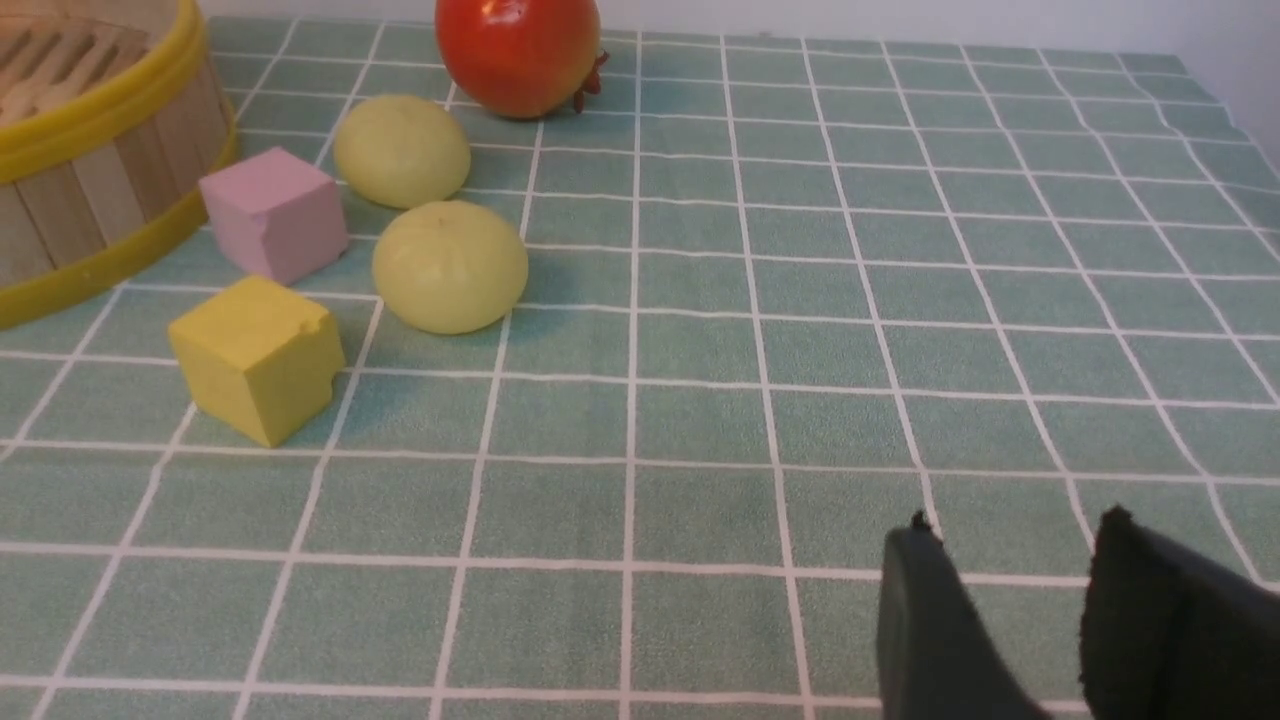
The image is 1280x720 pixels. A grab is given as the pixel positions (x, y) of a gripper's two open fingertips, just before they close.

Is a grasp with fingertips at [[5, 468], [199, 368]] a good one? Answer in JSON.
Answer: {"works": false, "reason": "finger_hits_object"}

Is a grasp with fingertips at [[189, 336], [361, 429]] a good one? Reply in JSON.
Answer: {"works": true}

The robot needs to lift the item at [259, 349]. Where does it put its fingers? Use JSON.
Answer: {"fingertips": [[156, 443], [367, 327]]}

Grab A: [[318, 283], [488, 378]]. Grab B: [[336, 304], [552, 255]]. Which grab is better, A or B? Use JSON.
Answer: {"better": "B", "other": "slips"}

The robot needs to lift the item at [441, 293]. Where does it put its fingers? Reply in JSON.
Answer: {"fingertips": [[357, 316], [544, 265]]}

